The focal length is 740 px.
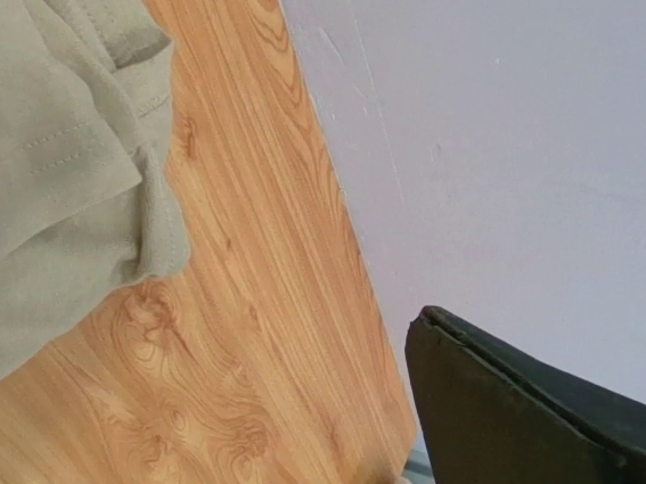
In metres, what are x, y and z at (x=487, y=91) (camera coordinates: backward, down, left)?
(-0.335, -0.066, -0.069)

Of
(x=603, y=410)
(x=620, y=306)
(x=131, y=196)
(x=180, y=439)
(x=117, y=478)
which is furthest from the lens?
(x=620, y=306)

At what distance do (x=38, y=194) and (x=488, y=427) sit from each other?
139 mm

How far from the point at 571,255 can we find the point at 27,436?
0.280m

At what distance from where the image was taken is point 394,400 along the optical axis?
0.561m

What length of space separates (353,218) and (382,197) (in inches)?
1.21

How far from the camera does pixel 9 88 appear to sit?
0.643 ft

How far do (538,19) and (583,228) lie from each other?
0.118m

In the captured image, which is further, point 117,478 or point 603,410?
point 117,478

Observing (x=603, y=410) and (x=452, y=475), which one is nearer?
(x=603, y=410)

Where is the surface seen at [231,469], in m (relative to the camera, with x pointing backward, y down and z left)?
(-0.358, 0.111, 0.045)

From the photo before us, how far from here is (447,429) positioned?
0.428ft

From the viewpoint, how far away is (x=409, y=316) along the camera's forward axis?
50.1cm

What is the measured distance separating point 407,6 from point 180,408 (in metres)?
0.195

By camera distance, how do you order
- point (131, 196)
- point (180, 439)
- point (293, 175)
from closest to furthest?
point (131, 196) < point (180, 439) < point (293, 175)

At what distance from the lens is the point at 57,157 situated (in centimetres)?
19.9

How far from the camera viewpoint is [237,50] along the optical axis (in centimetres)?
31.2

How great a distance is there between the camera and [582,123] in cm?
33.0

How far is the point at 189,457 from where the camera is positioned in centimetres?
32.2

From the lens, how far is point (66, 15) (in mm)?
217

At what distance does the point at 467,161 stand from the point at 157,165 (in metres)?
0.187

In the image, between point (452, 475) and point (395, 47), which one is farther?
point (395, 47)

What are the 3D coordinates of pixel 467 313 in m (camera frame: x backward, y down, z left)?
(-0.471, 0.044, -0.086)
